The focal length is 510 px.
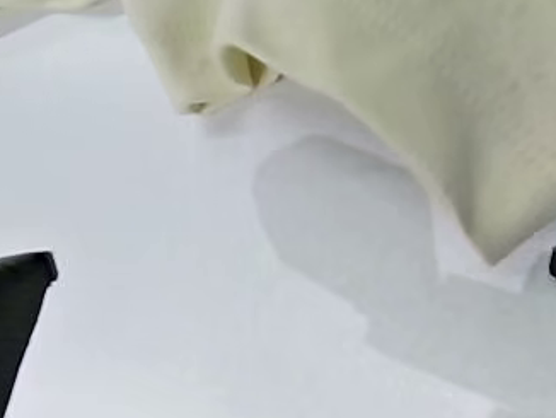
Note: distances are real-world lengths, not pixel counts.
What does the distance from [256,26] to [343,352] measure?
0.262 ft

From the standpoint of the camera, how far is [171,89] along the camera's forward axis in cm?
14.7

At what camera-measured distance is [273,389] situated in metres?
0.14

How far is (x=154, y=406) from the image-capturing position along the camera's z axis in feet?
0.55

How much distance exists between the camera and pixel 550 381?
97 millimetres

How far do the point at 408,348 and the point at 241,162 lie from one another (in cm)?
6.8

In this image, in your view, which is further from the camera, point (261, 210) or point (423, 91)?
point (261, 210)

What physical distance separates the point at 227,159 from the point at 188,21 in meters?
0.04

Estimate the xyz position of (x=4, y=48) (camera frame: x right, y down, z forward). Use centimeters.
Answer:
(-10.5, -6.1, 22.2)

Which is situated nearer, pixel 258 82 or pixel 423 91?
pixel 423 91

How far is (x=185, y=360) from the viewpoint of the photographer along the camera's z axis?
16.0cm

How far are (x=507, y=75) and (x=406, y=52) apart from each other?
2.0 centimetres

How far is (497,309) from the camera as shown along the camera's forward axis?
0.339ft

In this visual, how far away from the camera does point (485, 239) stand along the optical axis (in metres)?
0.10

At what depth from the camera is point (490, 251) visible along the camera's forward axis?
10.2 cm

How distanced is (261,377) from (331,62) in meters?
0.09

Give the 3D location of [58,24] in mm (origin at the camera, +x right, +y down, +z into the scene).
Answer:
(-76, -64, 200)

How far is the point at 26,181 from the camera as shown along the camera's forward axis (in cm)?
21.1

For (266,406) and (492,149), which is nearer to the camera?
(492,149)

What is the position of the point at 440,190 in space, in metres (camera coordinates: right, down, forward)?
(0.033, -0.004, 0.102)

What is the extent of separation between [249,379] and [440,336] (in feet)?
0.20
